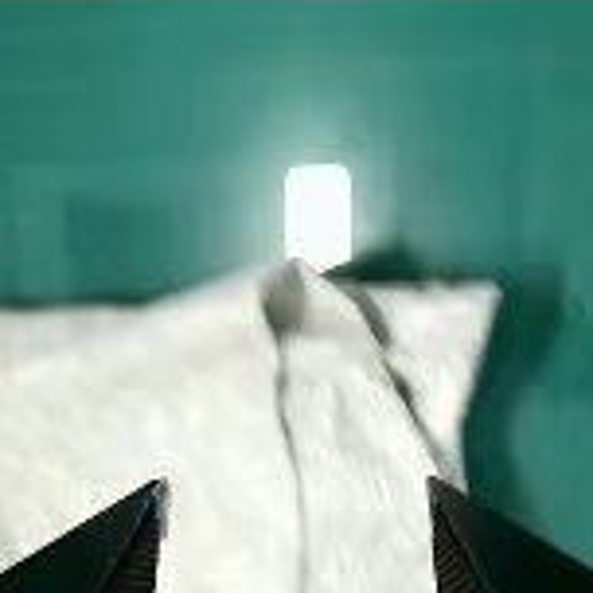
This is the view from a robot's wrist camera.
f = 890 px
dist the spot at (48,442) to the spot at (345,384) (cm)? about 13.4 centimeters
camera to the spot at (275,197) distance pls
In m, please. about 0.326 meters
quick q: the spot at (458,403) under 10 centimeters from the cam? no
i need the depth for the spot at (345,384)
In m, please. about 0.308 meters
